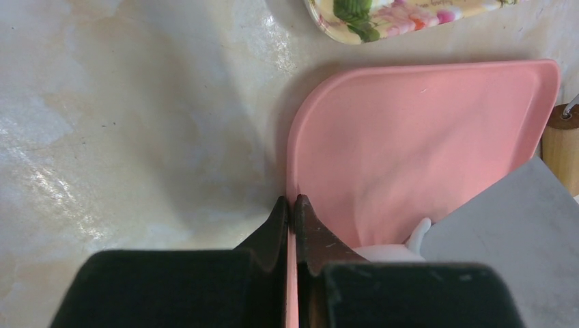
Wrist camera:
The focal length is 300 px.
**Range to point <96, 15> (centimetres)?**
That's 8.7 centimetres.

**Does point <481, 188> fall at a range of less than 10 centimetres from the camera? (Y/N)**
N

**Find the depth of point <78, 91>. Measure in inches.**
It's roughly 3.6 inches from the lens.

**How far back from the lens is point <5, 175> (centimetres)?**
9.2 centimetres from the camera.

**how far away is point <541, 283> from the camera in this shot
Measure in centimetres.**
14.8 centimetres, roughly.

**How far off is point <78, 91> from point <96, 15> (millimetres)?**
Around 24 millimetres.

